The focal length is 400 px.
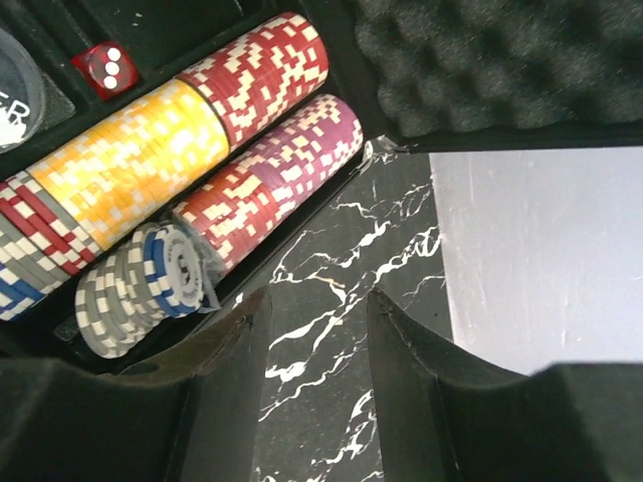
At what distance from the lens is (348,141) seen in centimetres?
21.0

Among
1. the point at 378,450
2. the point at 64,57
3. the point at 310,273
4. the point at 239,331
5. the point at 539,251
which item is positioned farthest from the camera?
the point at 378,450

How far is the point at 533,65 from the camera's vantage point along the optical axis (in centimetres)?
16.3

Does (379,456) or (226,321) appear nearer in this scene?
(226,321)

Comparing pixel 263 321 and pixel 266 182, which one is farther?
pixel 266 182

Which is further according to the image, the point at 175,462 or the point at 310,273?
the point at 310,273

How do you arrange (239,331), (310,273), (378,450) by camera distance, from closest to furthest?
(239,331), (310,273), (378,450)

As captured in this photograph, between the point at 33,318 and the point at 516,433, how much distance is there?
17.9 cm

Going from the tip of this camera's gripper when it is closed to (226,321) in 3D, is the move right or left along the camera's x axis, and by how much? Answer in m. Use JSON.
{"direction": "left", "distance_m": 0.024}

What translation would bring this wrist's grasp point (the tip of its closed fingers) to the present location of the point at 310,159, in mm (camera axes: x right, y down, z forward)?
(-4, -62, 47)

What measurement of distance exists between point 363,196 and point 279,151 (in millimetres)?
115

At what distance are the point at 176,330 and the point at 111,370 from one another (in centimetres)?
3.1

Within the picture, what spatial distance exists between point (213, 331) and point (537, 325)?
1.064 feet

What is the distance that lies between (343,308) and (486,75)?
0.184 m

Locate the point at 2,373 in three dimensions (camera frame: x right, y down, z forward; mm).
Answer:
(-28, 11, 34)

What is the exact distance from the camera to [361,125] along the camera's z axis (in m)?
0.223

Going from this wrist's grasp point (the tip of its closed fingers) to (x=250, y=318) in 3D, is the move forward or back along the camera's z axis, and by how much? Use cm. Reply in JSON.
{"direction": "back", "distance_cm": 4.1}

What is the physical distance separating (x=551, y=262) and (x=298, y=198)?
22.0 cm

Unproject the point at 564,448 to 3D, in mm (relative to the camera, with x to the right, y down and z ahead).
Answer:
(22, 18, 35)

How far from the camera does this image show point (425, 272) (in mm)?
361

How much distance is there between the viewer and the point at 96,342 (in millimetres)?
153

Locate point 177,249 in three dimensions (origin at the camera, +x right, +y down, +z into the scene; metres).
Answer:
(-0.061, 0.002, 0.165)

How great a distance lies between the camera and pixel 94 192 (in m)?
0.139

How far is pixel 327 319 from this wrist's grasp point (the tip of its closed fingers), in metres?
0.145

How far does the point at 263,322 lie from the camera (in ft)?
0.417

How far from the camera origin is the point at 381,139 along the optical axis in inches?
9.31

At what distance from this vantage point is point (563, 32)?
0.149 m
